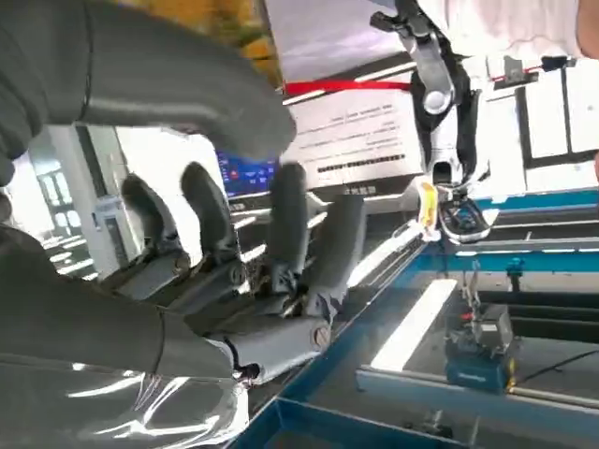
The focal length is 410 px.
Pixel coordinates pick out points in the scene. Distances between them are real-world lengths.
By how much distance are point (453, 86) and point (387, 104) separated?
3.883 meters

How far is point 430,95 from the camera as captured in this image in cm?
146.0

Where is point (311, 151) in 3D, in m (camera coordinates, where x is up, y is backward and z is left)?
(1.019, -5.644, -0.157)

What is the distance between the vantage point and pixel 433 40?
1.434 meters

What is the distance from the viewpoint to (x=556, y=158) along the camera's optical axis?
16.740ft

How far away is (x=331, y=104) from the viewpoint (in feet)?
17.676

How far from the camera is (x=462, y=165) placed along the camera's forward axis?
1.553 metres

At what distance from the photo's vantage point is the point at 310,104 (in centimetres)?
545.1

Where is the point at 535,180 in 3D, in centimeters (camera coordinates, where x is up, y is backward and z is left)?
(57.1, -522.5, -302.8)

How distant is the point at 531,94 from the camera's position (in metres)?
5.011

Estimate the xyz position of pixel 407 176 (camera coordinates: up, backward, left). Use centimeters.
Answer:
(64.3, -543.2, -143.5)

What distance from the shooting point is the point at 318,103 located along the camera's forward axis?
17.784 ft

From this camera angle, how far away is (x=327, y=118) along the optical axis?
5456 millimetres
